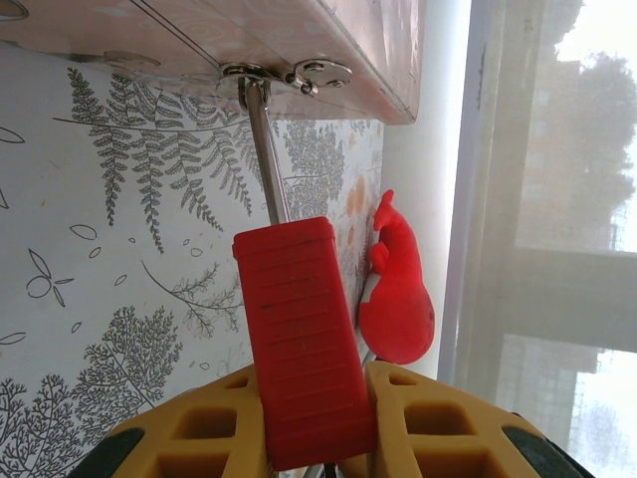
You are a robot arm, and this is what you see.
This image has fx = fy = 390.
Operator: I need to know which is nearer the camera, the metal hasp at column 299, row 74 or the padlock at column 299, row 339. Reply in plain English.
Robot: The padlock, by the look of it.
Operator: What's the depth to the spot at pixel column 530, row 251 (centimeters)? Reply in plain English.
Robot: 65.0 centimeters from the camera.
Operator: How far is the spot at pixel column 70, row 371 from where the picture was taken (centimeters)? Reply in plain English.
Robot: The depth is 12.5 centimeters.
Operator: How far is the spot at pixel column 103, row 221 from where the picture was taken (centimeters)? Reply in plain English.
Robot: Approximately 13.1 centimeters.
